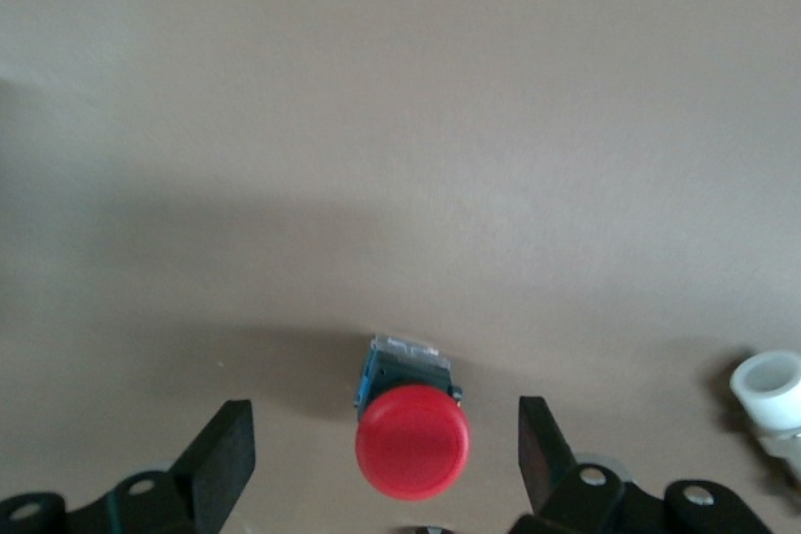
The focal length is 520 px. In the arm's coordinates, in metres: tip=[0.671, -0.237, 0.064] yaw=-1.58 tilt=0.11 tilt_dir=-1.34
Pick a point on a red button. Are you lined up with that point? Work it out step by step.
Red button: at (412, 440)
Going straight down, the gripper lands at: (387, 415)
Gap right in the image ≈ 0.008 m
Gap up in the image ≈ -0.008 m
Image right, in the arm's axes = (cos(yaw), sin(yaw)) = (cos(-1.58), sin(-1.58)) = (-0.009, -1.000)
Image up, in the arm's axes = (-sin(yaw), cos(yaw)) = (1.000, -0.009)
Move = gap right × image right + gap up × image up = 0.008 × (-0.009, -1.000) + (-0.008) × (1.000, -0.009) = (-0.008, -0.008) m
New position = tip + move = (0.671, -0.237) + (-0.008, -0.008) = (0.663, -0.245) m
Length of the move = √((-0.008)² + (-0.008)²) = 0.011 m
Lined up (within 0.02 m)? 0.011 < 0.02, so yes
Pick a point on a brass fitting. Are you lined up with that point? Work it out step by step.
Brass fitting: at (785, 395)
Going straight down, the gripper lands at: (387, 415)
Gap right in the image ≈ 0.174 m
Gap up in the image ≈ -0.020 m, ignoring height (the point only appears above the landing spot because of the viewpoint)
Image right, in the arm's axes = (cos(yaw), sin(yaw)) = (cos(-1.58), sin(-1.58)) = (-0.009, -1.000)
Image up, in the arm's axes = (-sin(yaw), cos(yaw)) = (1.000, -0.009)
Move = gap right × image right + gap up × image up = 0.174 × (-0.009, -1.000) + (-0.020) × (1.000, -0.009) = (-0.022, -0.174) m
New position = tip + move = (0.671, -0.237) + (-0.022, -0.174) = (0.649, -0.411) m
Length of the move = √((-0.022)² + (-0.174)²) = 0.175 m
Lined up (within 0.02 m)? 0.175 ≥ 0.02, so no
